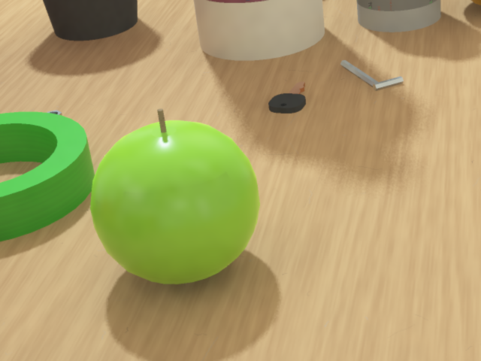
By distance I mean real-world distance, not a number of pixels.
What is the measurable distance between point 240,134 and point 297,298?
0.559 feet

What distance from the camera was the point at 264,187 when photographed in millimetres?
529

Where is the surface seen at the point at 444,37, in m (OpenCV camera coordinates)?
(0.135, -0.095, 0.684)

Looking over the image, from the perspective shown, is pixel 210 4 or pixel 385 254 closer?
pixel 385 254

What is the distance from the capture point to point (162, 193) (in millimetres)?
419

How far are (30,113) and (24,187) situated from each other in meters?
0.093

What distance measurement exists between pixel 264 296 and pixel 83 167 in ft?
0.471

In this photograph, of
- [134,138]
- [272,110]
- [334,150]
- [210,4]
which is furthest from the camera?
[210,4]

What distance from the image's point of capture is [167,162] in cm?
42.4

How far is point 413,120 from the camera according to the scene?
1.895 feet

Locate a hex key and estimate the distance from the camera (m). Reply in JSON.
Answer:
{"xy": [370, 80], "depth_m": 0.625}

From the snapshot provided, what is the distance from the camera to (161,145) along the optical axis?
430mm

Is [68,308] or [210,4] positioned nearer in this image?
[68,308]

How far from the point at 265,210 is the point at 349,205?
0.134 feet

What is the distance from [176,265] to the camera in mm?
429

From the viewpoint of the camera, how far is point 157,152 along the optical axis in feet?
1.401

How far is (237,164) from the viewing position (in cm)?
43.6

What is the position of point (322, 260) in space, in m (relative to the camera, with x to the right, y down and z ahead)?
(0.037, 0.036, 0.462)
